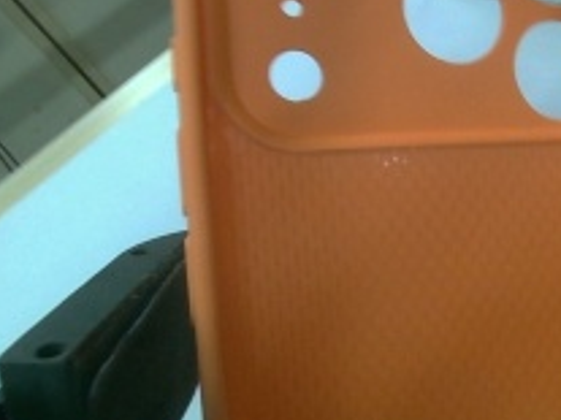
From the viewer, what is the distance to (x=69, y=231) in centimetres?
35.1

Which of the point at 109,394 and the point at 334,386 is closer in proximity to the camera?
the point at 109,394

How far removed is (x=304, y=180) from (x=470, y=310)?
32 millimetres

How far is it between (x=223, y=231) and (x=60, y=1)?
4.852ft

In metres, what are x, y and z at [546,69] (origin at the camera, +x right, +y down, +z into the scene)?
(0.116, -0.063, 0.244)

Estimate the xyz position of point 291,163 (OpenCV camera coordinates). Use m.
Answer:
(0.002, -0.007, 0.091)

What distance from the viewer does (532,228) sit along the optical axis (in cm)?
8.5

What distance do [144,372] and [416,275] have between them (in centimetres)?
4.0

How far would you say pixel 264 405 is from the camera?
0.09 meters

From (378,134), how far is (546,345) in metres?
0.04

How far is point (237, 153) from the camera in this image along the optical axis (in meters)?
0.09

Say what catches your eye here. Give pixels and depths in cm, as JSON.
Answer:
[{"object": "case", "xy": [445, 264], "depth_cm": 8.6}]

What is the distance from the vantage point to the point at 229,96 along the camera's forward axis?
0.09 m

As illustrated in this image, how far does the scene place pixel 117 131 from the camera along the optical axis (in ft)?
1.33

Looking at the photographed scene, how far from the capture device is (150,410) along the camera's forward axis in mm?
73

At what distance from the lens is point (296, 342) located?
0.288ft

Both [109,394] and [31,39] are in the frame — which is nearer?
[109,394]

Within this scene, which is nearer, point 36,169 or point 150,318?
point 150,318
